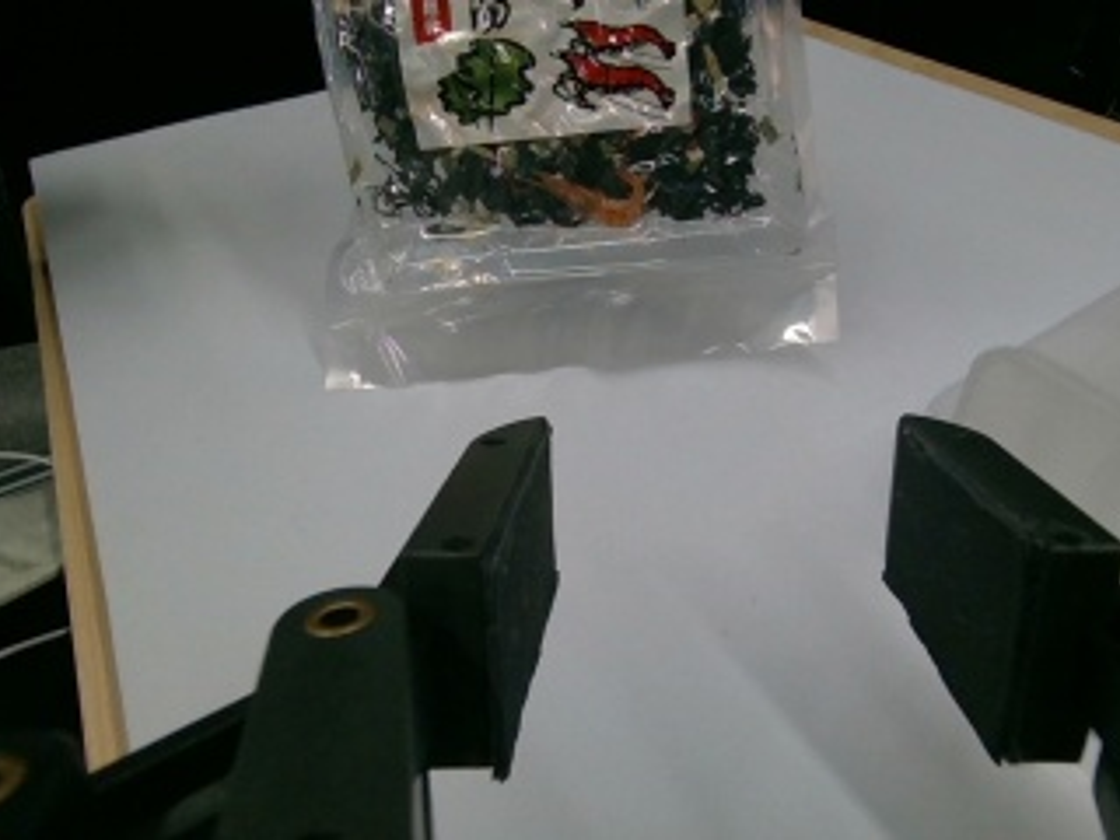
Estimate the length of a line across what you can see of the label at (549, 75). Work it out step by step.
Real size ~ 10.1 cm
Edges: (404, 75), (687, 75)
Size in pixels = 687 - 404 = 283 px
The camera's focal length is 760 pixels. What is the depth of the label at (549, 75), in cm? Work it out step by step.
Depth = focal length * real size / size in pixels = 760 * 10.1 / 283 = 27.1 cm
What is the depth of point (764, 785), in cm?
17.6
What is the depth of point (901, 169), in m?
0.40
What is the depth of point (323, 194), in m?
0.40
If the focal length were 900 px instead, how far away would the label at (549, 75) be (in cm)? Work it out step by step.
Depth = focal length * real size / size in pixels = 900 * 10.1 / 283 = 32.1 cm
